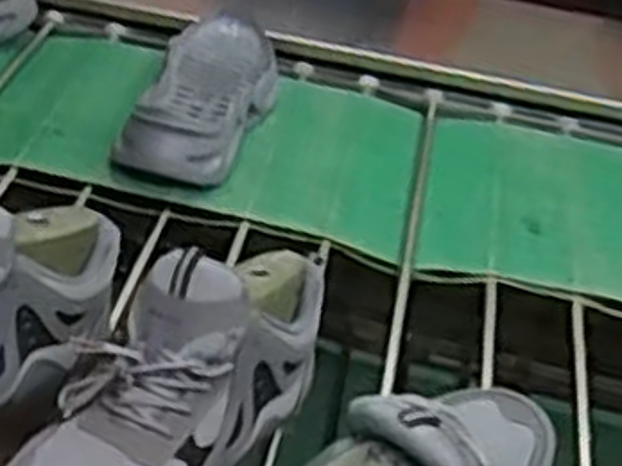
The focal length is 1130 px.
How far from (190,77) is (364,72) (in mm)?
215

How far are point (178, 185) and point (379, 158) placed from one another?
0.733 ft

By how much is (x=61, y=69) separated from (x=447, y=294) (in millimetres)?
536

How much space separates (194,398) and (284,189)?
0.411 m

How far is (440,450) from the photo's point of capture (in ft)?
1.905

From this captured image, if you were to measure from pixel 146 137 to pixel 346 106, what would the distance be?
279 millimetres

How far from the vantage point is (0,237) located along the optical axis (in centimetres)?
67.0

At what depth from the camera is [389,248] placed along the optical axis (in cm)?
98.4

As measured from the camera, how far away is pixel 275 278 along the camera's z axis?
0.717 m

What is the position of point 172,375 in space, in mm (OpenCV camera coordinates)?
(-79, 82, 643)

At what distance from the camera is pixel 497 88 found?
4.168 ft

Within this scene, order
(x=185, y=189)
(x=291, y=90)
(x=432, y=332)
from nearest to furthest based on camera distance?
(x=185, y=189)
(x=291, y=90)
(x=432, y=332)

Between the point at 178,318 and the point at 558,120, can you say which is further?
the point at 558,120

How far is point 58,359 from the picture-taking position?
2.388 ft

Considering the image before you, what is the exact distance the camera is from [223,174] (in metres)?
1.000

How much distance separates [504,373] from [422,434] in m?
0.829

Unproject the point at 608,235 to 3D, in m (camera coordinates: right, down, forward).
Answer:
(0.260, 0.004, 1.045)

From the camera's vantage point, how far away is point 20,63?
116.5 centimetres

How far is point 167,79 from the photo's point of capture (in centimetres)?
109.5

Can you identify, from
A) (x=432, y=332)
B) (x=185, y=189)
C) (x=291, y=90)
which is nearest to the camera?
(x=185, y=189)

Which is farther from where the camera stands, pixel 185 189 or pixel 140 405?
pixel 185 189

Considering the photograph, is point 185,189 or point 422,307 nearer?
point 185,189

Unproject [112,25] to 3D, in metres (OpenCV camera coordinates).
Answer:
(-0.218, -0.227, 1.234)
